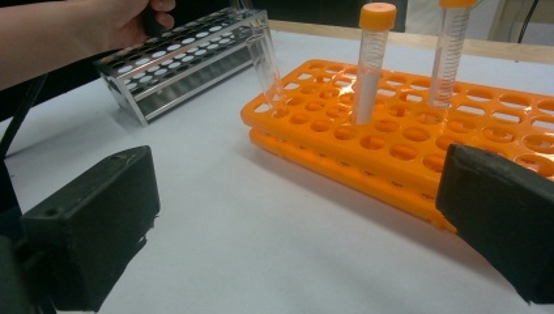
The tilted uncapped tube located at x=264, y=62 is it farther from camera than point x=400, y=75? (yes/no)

No

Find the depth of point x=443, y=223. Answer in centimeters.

It's roughly 18.3 centimetres from the lens.

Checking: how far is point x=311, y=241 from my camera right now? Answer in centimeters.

Looks like 20.9 centimetres.

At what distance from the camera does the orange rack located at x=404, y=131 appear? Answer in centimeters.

Maybe 20.8 centimetres.

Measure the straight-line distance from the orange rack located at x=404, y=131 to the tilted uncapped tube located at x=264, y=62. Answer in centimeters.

The distance is about 11.9 centimetres.

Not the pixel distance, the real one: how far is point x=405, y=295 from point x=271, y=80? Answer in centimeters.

Somewhere around 18.0 centimetres.

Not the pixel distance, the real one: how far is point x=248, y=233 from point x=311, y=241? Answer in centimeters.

Straight line: 5.0 centimetres.

